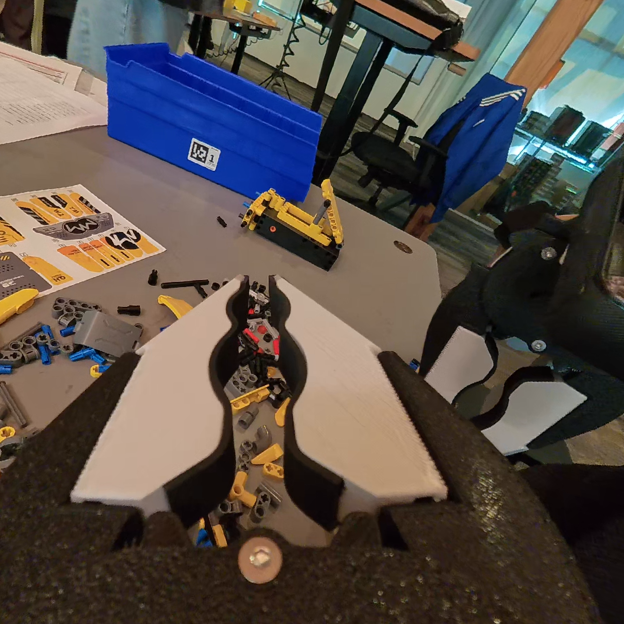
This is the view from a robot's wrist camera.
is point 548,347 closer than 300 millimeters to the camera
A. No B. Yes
B.
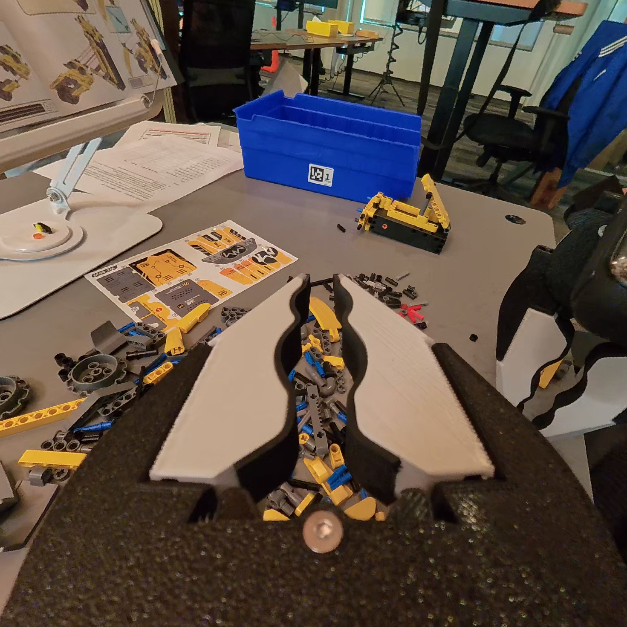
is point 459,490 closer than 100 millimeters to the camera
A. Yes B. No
A.
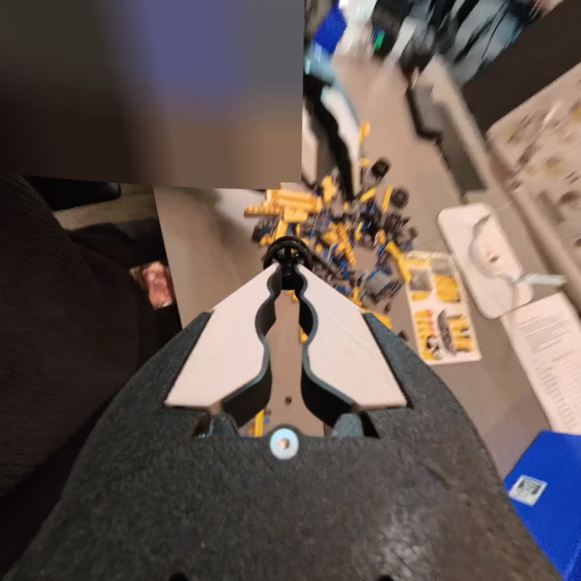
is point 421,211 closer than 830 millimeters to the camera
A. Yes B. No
A.
